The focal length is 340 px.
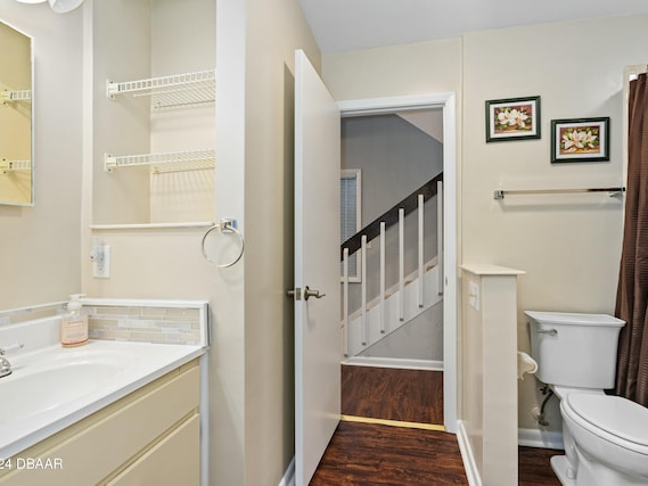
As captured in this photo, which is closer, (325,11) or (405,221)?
(325,11)

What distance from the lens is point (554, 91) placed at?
194cm

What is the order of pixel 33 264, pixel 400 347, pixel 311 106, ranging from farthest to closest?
pixel 400 347
pixel 311 106
pixel 33 264

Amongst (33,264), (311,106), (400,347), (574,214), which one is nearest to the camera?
(33,264)

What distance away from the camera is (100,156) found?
1442 millimetres

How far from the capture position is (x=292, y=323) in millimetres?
1729

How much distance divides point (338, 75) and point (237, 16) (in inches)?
46.6

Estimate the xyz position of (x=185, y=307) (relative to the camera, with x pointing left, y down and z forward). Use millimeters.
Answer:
(490, 230, 1217)

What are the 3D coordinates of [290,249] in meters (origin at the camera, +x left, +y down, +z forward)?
(0.16, 0.03, 1.72)

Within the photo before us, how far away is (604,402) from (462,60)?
78.0 inches

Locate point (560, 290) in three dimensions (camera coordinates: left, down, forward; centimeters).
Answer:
(-139, 28, 193)

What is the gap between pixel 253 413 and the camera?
1.28m

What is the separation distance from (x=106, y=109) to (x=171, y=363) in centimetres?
111

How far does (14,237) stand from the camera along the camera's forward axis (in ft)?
3.77

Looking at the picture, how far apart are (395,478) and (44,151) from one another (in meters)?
2.07

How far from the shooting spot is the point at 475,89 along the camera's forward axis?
2.04 metres

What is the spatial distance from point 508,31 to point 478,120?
1.77 feet

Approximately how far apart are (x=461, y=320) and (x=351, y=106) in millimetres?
1535

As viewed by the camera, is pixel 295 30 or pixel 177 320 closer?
pixel 177 320

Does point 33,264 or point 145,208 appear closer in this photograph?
point 33,264

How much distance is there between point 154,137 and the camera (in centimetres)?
168

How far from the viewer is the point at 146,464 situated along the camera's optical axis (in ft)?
3.05

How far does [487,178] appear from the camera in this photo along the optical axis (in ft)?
6.64
